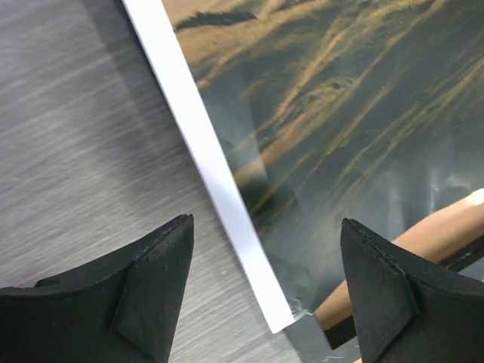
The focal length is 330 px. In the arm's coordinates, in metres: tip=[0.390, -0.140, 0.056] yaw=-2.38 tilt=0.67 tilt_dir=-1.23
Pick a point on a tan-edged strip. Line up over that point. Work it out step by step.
Tan-edged strip: at (466, 219)
Where the gripper would land: (247, 199)
Error right in the image ≈ 0.164 m
Error up in the image ≈ -0.032 m
Image right, in the arm's axes = (cos(yaw), sin(yaw)) = (cos(-2.38), sin(-2.38)) = (-0.724, -0.690)
Image up, in the arm's axes = (-sin(yaw), cos(yaw)) = (0.690, -0.724)
Move = error right * image right + error up * image up = 0.164 * (-0.724, -0.690) + (-0.032) * (0.690, -0.724) = (-0.141, -0.090) m
Target = tip + move = (0.390, -0.140) + (-0.141, -0.090) = (0.249, -0.230) m
Distance to move = sqrt((-0.141)^2 + (-0.090)^2) = 0.167 m
Lined up before the move (within 0.02 m)? 0.167 >= 0.02, so no
